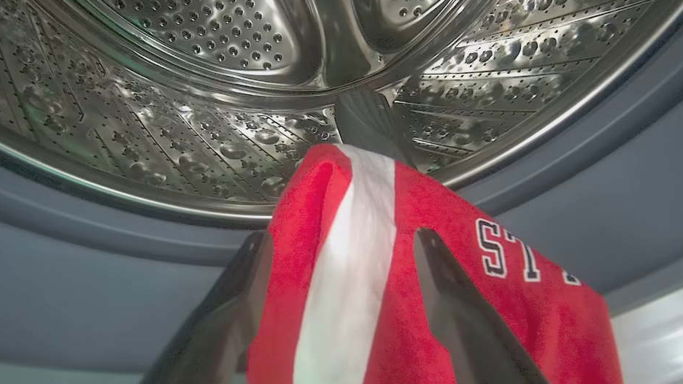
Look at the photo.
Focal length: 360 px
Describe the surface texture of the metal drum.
Shiny, with small holes and raised bumps
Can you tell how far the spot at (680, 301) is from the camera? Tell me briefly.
Maybe 14.4 cm.
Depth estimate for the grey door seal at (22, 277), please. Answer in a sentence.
The depth is 13.9 cm.
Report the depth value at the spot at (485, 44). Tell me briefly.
Depth: 39.6 cm.
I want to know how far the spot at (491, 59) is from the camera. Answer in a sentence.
I'd say 38.9 cm.
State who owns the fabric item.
Can't tell from the photo
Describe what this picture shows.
A gripper holds a red and white piece of fabric with lettering at the opening of a washing machine's metal drum.
